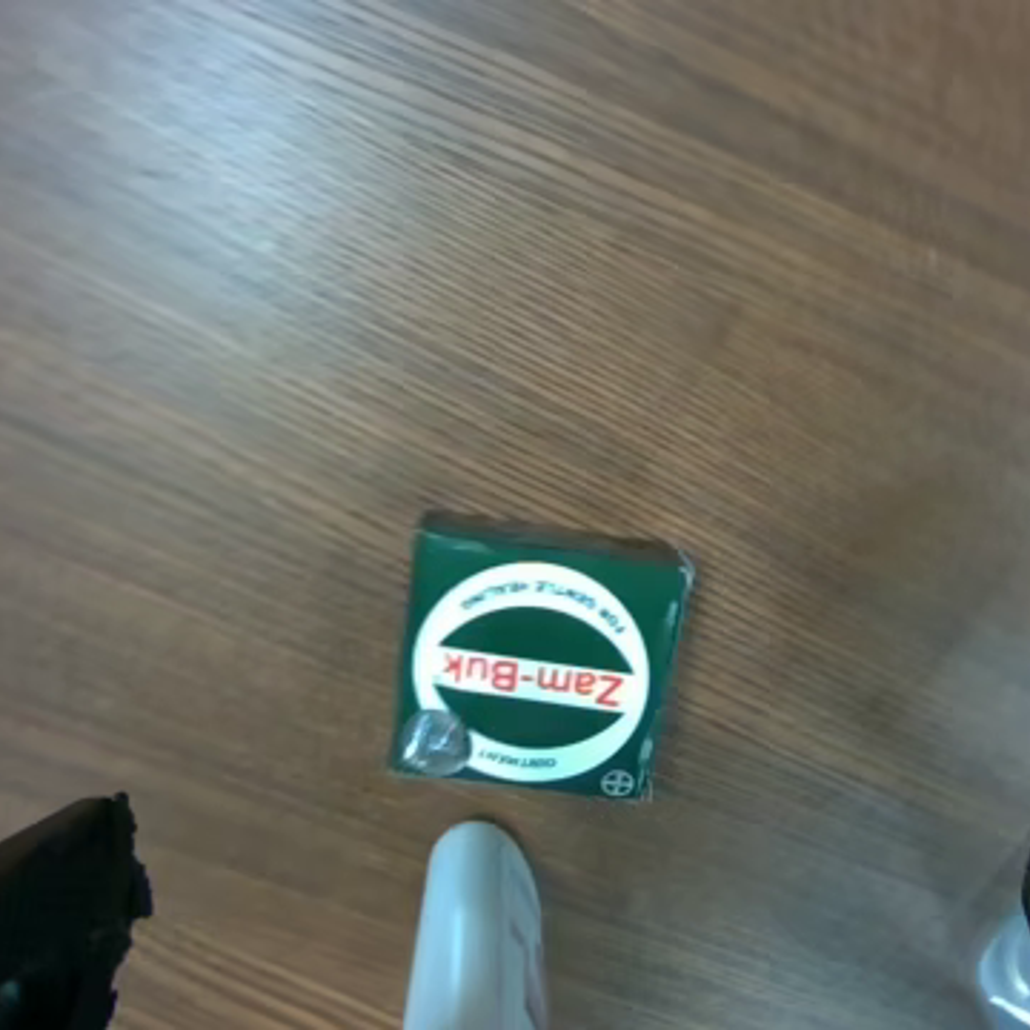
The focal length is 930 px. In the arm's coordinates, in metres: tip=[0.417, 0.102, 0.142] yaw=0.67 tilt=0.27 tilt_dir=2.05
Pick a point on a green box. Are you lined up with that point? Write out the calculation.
Green box: at (545, 605)
Spot straight below the gripper: (554, 561)
Gap right in the picture ≈ -0.002 m
Gap up in the picture ≈ -0.011 m
Picture right, in the arm's axes = (cos(yaw), sin(yaw)) = (cos(0.67), sin(0.67)) = (0.784, 0.621)
Picture up, in the arm's axes = (-sin(yaw), cos(yaw)) = (-0.621, 0.784)
Move = gap right · picture right + gap up · picture up = -0.002 · (0.784, 0.621) + (-0.011) · (-0.621, 0.784) = (0.005, -0.010) m
Target = tip + move = (0.417, 0.102) + (0.005, -0.010) = (0.422, 0.092) m
Distance to move = √(0.005² + (-0.010)²) = 0.011 m
Lined up (within 0.02 m)? 0.011 < 0.02, so yes
